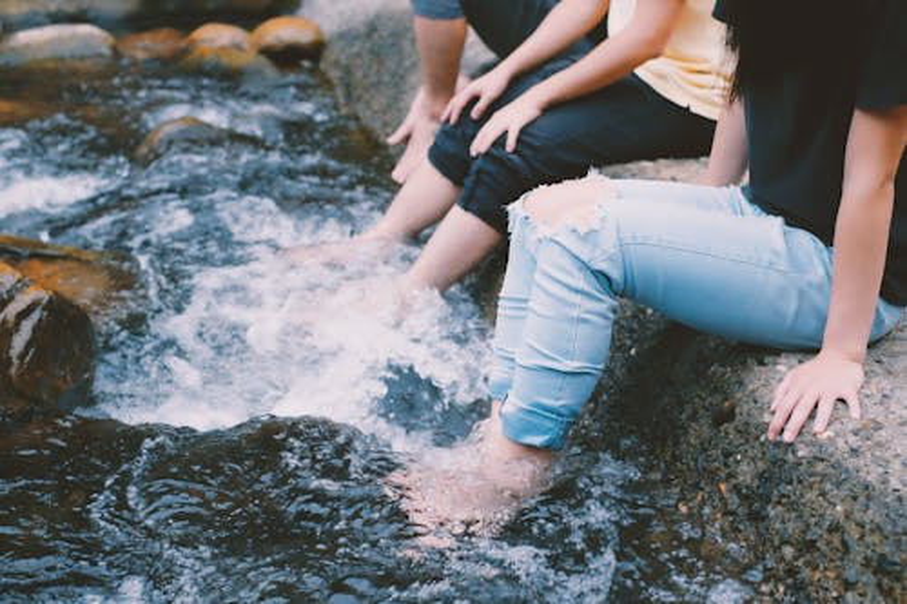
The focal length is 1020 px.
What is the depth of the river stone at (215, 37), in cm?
582.4
